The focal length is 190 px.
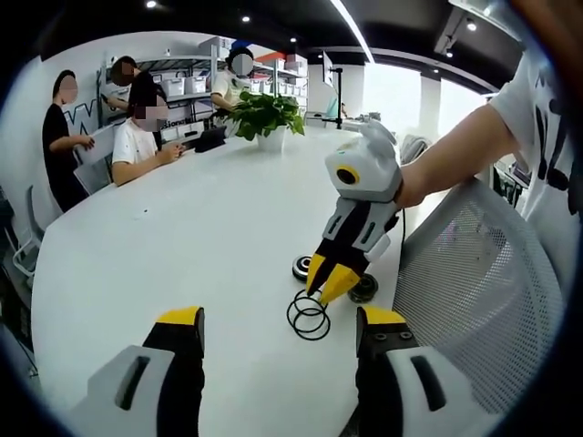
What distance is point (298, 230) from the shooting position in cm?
36.9

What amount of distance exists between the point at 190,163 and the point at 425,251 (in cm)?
94.6

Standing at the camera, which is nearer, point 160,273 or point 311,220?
point 160,273

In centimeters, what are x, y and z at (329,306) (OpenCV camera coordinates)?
(5.2, 10.9, 23.2)

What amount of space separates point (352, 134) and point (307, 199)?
1404 millimetres

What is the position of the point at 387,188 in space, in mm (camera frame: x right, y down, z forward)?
(101, -36, 178)

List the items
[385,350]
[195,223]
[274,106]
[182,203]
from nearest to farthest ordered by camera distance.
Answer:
[385,350]
[195,223]
[182,203]
[274,106]

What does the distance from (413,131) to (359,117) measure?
1.58m

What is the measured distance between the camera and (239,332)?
20.0 cm

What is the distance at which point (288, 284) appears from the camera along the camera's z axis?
0.865 feet

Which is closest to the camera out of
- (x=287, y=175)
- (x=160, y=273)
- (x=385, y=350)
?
(x=385, y=350)

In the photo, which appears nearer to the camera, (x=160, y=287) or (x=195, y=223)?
(x=160, y=287)

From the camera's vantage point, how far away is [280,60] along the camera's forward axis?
8.962 feet

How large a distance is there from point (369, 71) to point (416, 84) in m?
1.26

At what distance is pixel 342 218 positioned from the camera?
23.2cm

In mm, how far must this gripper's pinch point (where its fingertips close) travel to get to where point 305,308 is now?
127

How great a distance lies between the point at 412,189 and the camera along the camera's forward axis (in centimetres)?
21.0

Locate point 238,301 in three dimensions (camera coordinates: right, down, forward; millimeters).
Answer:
(-69, 106, 238)

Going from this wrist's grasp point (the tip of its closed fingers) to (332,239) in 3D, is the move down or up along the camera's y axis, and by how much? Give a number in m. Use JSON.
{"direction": "up", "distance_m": 0.038}

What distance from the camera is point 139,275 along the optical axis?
0.852ft

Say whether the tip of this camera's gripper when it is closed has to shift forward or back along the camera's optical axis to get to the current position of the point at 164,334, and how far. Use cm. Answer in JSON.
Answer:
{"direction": "back", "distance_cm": 4.9}

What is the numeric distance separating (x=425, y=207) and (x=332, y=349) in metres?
0.52

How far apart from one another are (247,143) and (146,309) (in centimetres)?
109.3

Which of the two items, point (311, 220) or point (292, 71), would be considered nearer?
point (311, 220)

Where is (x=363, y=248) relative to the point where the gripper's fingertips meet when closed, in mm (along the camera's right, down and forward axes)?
(72, -32, 72)

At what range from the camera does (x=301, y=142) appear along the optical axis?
1.09m

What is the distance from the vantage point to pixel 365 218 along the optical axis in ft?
0.68
